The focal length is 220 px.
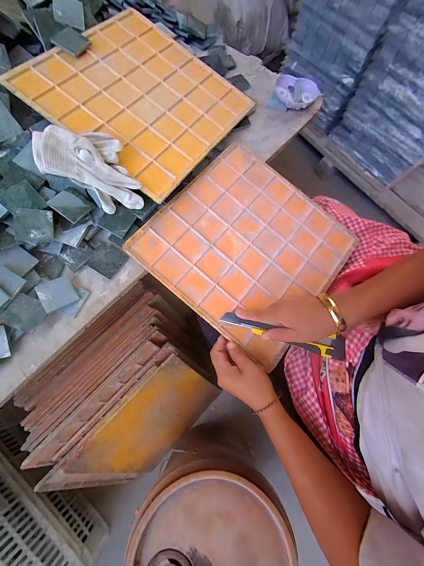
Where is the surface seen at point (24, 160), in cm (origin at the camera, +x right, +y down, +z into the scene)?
(-29.5, -19.3, 33.8)

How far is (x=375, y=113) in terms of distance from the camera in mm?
748

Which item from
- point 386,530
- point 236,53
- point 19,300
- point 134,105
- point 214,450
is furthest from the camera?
point 236,53

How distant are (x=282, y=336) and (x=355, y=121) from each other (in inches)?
37.34

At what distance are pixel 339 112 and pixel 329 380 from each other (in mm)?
1024

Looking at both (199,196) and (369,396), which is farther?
(199,196)

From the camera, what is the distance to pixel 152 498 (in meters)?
0.385

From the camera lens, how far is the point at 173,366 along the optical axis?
21.00 inches

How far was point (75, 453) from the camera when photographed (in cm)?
44.9

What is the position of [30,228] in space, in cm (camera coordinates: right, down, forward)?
(-27.7, -8.3, 32.9)

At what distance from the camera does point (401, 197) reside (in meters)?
0.862

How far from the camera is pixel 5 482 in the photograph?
51.6cm

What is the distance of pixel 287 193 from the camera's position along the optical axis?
1.417 ft

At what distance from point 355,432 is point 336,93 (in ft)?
3.636

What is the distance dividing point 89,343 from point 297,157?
1109 millimetres

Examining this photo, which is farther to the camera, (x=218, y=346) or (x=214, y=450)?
(x=214, y=450)

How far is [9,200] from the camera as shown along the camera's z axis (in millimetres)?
320

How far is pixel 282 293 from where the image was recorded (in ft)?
1.266

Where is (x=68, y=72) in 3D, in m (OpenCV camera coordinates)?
(-0.244, -0.358, 0.365)

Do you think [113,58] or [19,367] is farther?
[113,58]

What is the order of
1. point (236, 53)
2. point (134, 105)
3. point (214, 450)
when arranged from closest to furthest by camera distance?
point (134, 105)
point (214, 450)
point (236, 53)

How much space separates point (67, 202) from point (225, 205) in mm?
264

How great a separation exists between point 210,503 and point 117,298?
408 mm
